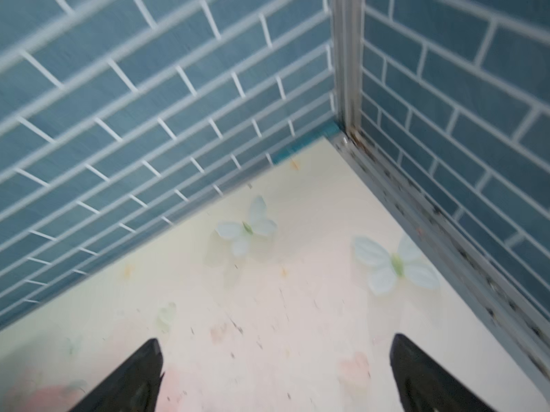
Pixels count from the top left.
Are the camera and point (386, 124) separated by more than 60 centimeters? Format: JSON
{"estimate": false}

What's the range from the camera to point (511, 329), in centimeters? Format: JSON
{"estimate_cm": 27.9}

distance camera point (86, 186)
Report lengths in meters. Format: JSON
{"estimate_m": 0.364}

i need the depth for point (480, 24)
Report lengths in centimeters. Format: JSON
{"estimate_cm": 21.0}

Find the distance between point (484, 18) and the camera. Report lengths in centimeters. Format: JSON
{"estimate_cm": 20.6}

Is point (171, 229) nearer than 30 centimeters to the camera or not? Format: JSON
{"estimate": false}

